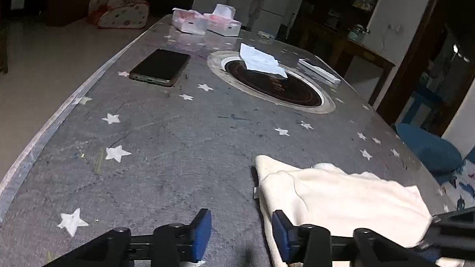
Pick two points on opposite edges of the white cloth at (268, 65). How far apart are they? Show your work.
True span ≈ 13.2 cm
Opposite edges: (239, 54), (285, 71)
Span in the image = √((285 - 239)² + (71 - 54)²) = 49 px
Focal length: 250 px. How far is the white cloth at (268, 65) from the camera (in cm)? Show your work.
Distance = focal length × true span / span in the image = 250 × 13.2 / 49 = 67.3 cm
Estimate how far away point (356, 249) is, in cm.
7.8
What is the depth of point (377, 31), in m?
2.482
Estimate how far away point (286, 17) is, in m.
4.320
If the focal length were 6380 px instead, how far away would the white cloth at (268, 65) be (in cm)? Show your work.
Distance = focal length × true span / span in the image = 6380 × 13.2 / 49 = 1718.7 cm
